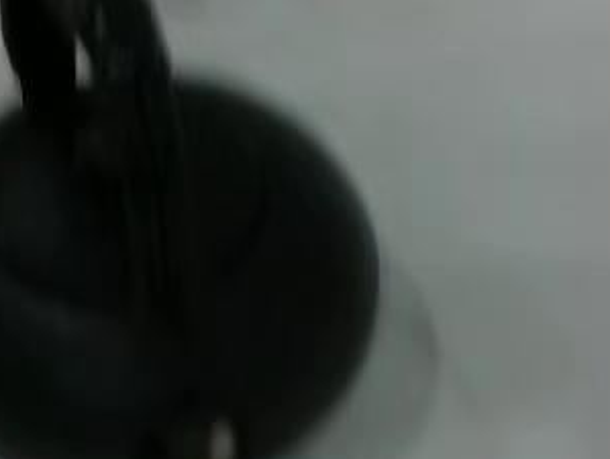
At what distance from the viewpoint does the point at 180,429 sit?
0.285 metres

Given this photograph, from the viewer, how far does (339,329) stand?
0.312 meters

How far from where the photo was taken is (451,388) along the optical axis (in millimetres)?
360

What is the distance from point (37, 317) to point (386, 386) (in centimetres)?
11.4

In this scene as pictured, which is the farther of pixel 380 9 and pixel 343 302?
pixel 380 9

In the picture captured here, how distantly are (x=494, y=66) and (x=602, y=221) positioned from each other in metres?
0.072

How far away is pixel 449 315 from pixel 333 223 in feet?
0.236

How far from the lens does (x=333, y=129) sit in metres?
0.420

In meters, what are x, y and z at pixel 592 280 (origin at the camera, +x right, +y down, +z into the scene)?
(0.087, 0.016, 0.383)

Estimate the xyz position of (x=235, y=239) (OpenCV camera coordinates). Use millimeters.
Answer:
(-17, 2, 301)

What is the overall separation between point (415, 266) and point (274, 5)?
123 mm

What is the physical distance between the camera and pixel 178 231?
0.938ft

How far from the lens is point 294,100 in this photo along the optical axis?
1.403 feet

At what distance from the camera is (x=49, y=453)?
0.970ft

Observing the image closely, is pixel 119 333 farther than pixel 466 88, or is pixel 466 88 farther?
pixel 466 88

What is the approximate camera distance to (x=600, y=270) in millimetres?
386

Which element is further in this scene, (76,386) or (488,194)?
(488,194)

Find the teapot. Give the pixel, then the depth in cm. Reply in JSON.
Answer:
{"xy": [135, 294], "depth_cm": 28.9}
